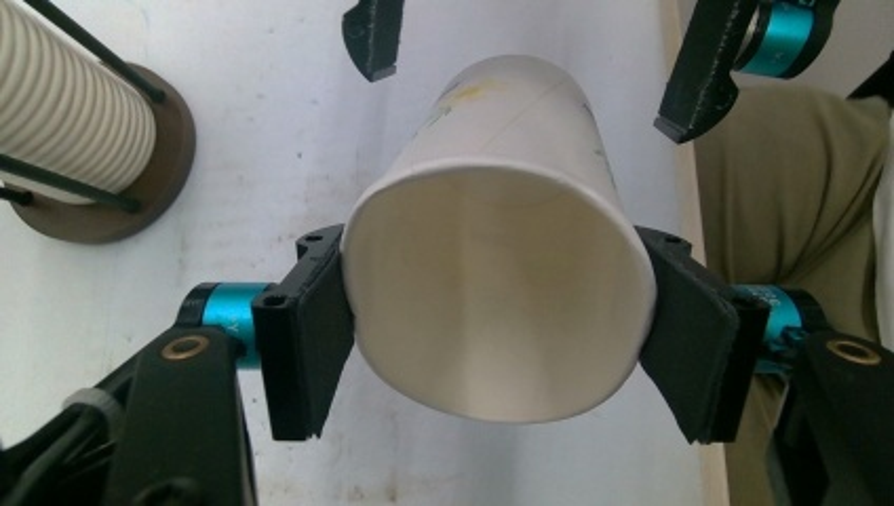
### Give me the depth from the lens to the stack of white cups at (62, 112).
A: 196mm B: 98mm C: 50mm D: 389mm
A

